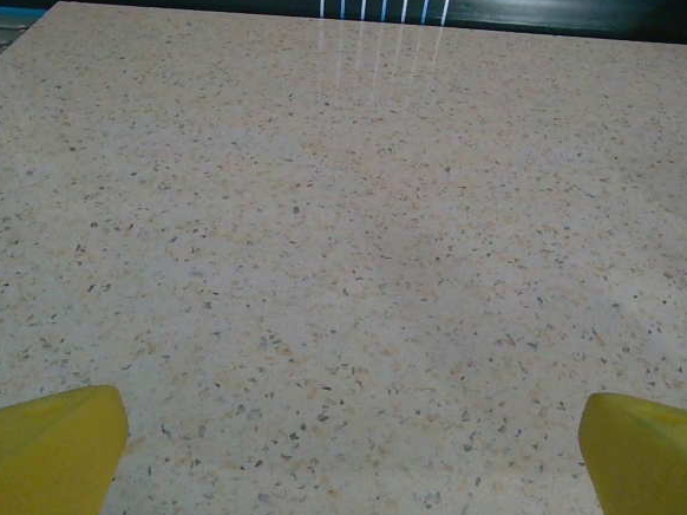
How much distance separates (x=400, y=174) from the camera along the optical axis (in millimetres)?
265

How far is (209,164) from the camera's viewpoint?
0.259 meters

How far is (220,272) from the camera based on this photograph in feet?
0.691

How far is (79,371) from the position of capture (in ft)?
0.576

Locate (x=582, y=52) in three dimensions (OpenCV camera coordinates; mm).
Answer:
(208, -178, 391)

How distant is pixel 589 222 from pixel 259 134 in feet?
0.649

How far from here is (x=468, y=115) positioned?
1.023 feet

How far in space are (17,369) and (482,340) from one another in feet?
0.606

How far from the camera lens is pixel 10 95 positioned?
0.961 ft

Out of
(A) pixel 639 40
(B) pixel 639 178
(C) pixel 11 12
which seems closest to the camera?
(B) pixel 639 178

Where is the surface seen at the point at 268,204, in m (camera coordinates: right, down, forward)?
(-0.039, -0.028, 0.242)

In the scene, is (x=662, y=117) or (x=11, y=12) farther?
(x=11, y=12)

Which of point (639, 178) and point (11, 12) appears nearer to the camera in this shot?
point (639, 178)

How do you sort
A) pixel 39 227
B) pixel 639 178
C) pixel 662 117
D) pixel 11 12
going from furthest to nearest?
pixel 11 12, pixel 662 117, pixel 639 178, pixel 39 227

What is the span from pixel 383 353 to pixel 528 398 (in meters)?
0.059

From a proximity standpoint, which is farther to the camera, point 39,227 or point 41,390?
point 39,227

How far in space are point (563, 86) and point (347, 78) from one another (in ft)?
0.547

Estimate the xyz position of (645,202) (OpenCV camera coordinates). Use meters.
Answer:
(0.175, -0.032, 0.263)

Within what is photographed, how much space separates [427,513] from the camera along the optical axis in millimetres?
151

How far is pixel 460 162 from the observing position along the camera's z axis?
0.276 metres

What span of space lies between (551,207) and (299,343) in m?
0.162

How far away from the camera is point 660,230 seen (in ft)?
0.814

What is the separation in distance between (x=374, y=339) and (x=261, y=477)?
0.068 meters
